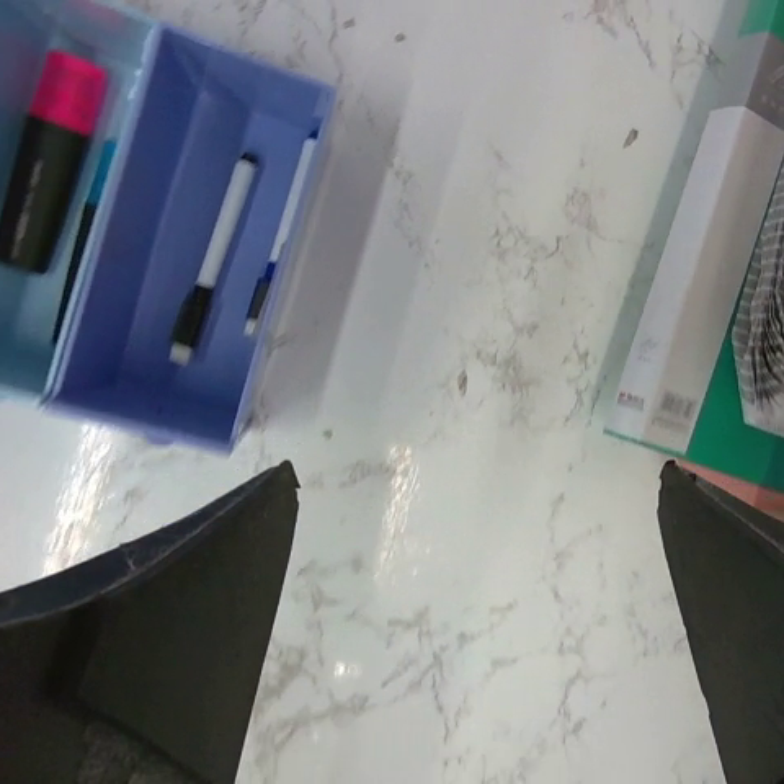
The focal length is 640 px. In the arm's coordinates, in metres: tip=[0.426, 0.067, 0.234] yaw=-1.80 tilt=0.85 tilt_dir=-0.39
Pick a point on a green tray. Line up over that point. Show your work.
Green tray: pixel (721, 415)
Spot straight below the gripper: (408, 417)
Error right in the picture ≈ 0.173 m
Error up in the picture ≈ 0.000 m
Picture right, in the arm's axes = (cos(yaw), sin(yaw)) = (cos(-1.80), sin(-1.80)) = (-0.227, -0.974)
Picture up, in the arm's axes = (-sin(yaw), cos(yaw)) = (0.974, -0.227)
Move = error right × picture right + error up × picture up = 0.173 × (-0.227, -0.974) + 0.000 × (0.974, -0.227) = (-0.039, -0.169) m
Goal = tip + move = (0.426, 0.067) + (-0.039, -0.169) = (0.387, -0.102) m
Distance to move = √((-0.039)² + (-0.169)²) = 0.173 m
Already lined up (within 0.02 m)? 0.173 ≥ 0.02, so no
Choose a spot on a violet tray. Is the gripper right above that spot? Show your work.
Violet tray: pixel (144, 410)
Spot straight below the gripper: (408, 417)
Error right in the picture ≈ -0.121 m
Error up in the picture ≈ 0.010 m
Picture right, in the arm's axes = (cos(yaw), sin(yaw)) = (cos(-1.80), sin(-1.80)) = (-0.227, -0.974)
Picture up, in the arm's axes = (-sin(yaw), cos(yaw)) = (0.974, -0.227)
Move = error right × picture right + error up × picture up = -0.121 × (-0.227, -0.974) + 0.010 × (0.974, -0.227) = (0.037, 0.116) m
Goal = tip + move = (0.426, 0.067) + (0.037, 0.116) = (0.463, 0.183) m
Distance to move = √(0.037² + 0.116²) = 0.122 m
Lined up (within 0.02 m)? 0.122 ≥ 0.02, so no
